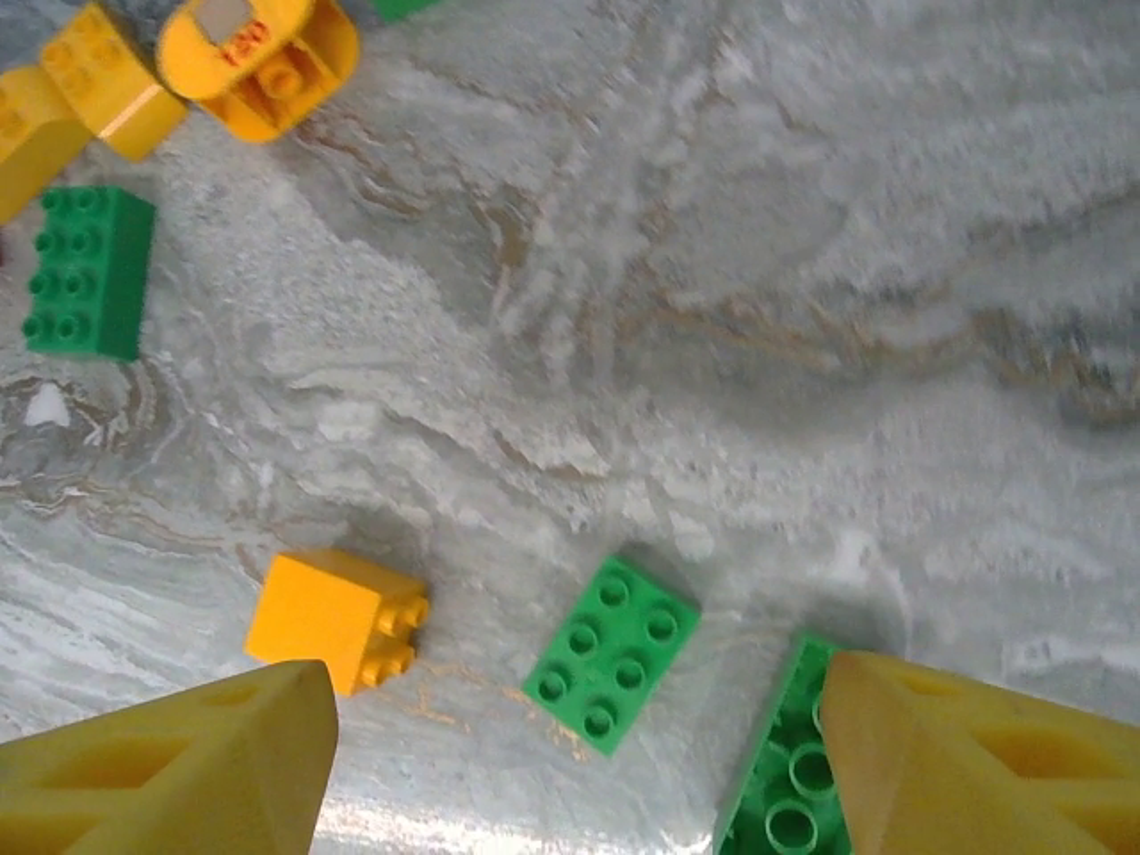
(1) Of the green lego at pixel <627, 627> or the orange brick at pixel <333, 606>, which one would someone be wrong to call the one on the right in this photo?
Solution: the orange brick
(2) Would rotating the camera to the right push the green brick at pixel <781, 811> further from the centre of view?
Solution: no
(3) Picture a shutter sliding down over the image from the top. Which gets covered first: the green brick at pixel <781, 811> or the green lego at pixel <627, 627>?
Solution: the green lego
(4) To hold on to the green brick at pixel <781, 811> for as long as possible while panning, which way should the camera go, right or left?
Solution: right
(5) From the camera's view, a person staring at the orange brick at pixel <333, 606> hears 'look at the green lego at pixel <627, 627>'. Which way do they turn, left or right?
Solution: right
